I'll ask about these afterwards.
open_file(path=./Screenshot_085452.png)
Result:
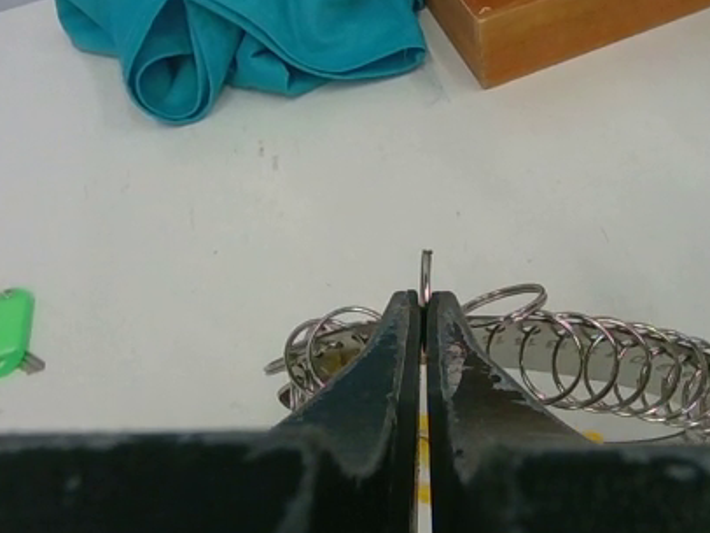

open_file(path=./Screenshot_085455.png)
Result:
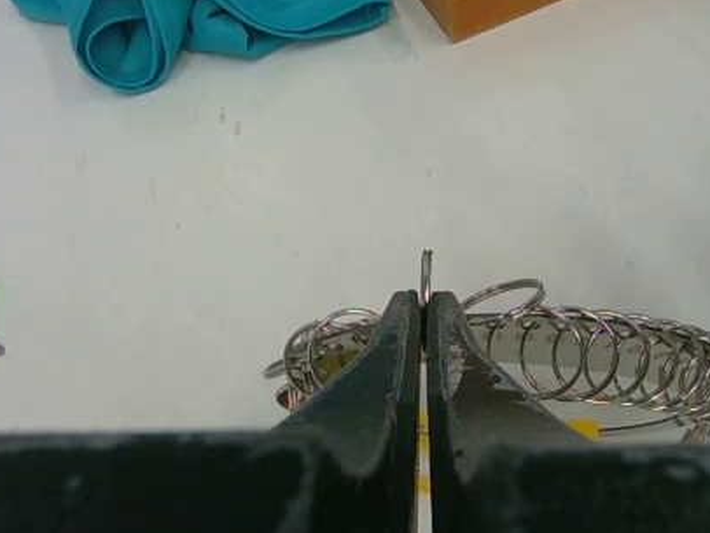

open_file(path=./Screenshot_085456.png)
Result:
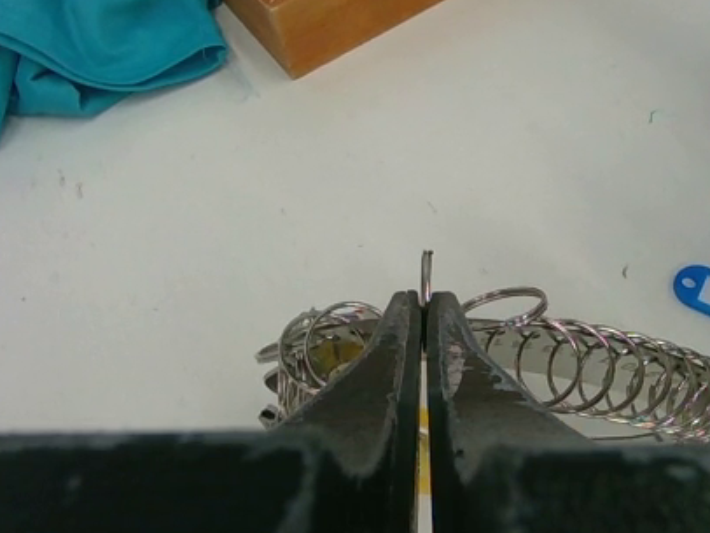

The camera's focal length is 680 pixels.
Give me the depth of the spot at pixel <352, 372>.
Around 4.0 inches
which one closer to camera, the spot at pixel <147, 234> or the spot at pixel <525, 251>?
The spot at pixel <525, 251>
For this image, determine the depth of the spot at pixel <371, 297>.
Around 11.9 inches
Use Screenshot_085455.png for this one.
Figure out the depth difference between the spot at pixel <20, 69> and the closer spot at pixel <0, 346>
Around 4.2 inches
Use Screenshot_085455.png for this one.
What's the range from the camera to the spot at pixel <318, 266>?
Around 12.4 inches
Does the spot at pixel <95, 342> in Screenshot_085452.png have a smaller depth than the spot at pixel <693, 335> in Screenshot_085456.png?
Nope
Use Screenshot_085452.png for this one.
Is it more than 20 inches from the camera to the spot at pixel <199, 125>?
Nope
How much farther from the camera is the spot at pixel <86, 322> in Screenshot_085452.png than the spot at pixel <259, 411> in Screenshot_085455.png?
2.7 inches
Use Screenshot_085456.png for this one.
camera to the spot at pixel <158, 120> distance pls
Around 15.2 inches
